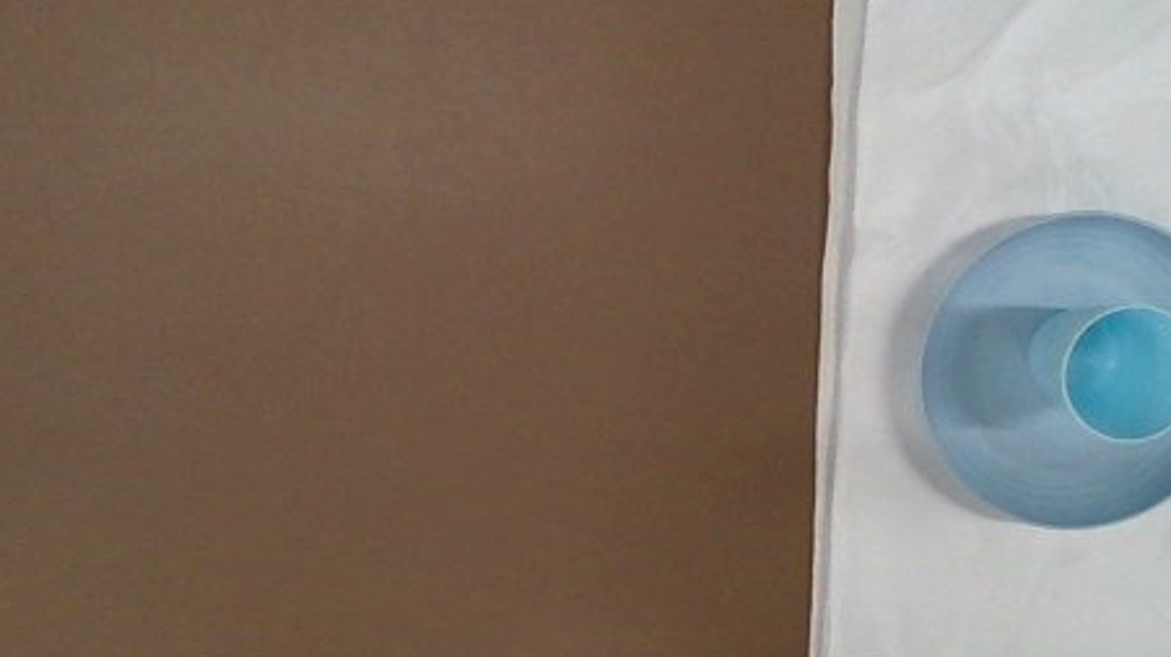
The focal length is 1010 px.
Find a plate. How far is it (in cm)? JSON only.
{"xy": [998, 447], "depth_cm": 63.6}
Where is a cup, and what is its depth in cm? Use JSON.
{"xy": [1133, 370], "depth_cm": 60.0}
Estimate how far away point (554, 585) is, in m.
0.673
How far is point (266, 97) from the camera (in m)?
0.636
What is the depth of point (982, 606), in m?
0.660
